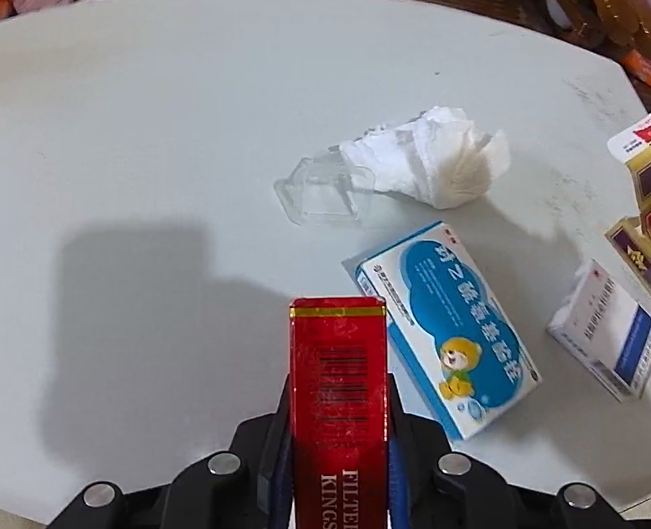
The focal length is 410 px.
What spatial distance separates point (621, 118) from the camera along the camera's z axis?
344 millimetres

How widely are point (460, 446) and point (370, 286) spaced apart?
104mm

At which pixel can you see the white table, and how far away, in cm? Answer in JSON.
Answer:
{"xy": [109, 152], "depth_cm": 25.8}

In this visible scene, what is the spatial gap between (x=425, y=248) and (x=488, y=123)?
155 mm

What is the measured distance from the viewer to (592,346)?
0.214 meters

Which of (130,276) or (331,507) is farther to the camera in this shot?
(130,276)

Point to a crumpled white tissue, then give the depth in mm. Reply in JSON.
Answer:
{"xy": [431, 152], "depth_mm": 248}

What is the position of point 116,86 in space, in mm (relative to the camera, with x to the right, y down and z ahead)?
(-172, -147, 285)

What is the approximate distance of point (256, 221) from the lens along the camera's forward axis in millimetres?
247

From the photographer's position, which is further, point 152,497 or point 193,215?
point 193,215

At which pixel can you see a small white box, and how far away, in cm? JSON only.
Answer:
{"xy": [609, 334], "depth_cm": 21.6}

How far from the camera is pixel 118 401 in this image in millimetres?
196

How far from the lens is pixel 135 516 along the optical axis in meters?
0.064

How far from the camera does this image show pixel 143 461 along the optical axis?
0.607 feet

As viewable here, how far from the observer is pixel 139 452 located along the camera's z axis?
0.187 m

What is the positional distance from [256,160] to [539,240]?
20.3 centimetres

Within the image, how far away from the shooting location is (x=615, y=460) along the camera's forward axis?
205 millimetres

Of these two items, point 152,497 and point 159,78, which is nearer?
point 152,497

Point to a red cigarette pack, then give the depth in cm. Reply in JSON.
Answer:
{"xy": [340, 421], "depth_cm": 9.1}

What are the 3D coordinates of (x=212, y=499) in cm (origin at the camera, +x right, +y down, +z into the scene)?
(-2.2, 4.4, 6.6)

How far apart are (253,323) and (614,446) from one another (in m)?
0.252
